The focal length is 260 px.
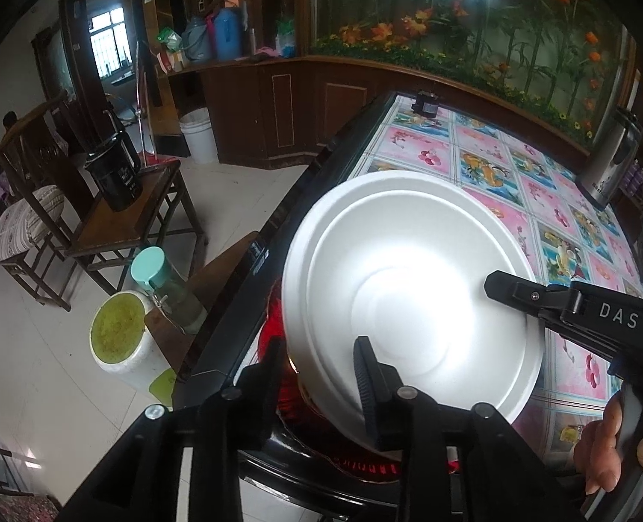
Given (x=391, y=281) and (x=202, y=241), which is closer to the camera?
(x=391, y=281)

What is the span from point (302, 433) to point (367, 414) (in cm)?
7.9

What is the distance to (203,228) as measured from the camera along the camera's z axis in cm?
130.4

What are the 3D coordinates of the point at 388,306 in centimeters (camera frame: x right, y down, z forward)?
(4.2, 2.8, 15.7)

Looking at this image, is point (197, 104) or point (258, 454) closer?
point (258, 454)

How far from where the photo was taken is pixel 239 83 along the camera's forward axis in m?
1.17

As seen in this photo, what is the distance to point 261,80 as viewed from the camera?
1.14 meters

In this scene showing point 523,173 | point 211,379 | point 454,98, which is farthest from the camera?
point 454,98

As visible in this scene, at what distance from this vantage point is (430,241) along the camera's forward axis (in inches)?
6.48

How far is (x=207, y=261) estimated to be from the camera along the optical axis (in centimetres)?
117.6

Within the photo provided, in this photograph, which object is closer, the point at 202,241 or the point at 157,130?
the point at 202,241

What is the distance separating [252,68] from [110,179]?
92.9 cm

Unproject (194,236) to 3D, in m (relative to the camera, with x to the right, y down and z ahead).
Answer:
(-0.638, -0.130, 1.213)

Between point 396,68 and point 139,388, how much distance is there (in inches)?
66.36

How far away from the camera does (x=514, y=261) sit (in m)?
0.14

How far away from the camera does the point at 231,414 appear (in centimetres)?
6.5

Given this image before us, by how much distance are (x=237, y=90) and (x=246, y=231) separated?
2.734 ft

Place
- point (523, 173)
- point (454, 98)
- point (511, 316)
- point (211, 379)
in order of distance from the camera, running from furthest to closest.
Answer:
1. point (454, 98)
2. point (523, 173)
3. point (211, 379)
4. point (511, 316)

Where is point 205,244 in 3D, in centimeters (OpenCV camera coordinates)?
(-57.9, -8.5, 122.7)

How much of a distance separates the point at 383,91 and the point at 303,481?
148.0 centimetres

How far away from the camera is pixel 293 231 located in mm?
284

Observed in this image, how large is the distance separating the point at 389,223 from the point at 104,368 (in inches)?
30.64

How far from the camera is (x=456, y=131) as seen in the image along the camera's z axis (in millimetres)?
492
